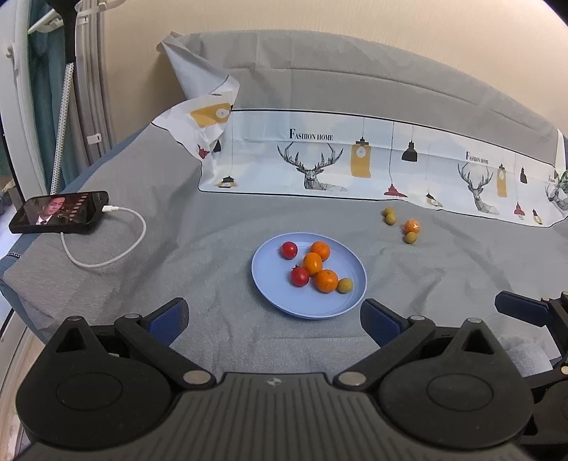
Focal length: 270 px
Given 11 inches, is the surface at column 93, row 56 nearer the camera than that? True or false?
False
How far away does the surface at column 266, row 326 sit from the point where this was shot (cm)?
36.6 centimeters
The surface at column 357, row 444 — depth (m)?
0.038 meters
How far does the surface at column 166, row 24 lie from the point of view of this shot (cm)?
63.0 centimeters
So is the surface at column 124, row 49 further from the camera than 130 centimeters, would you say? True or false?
False
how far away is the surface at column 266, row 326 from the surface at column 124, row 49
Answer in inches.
40.8 inches
